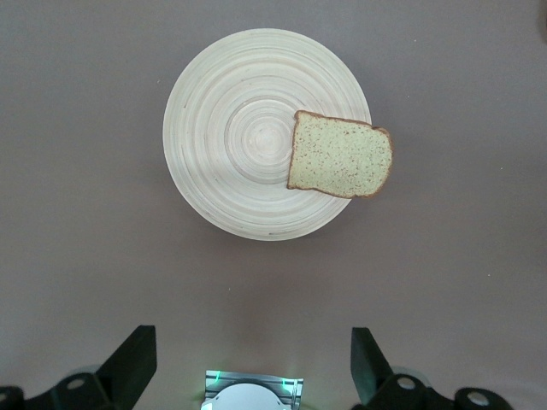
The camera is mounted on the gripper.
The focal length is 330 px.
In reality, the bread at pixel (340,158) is 13.9 centimeters wide.
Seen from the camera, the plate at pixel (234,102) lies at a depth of 48.4 centimeters.
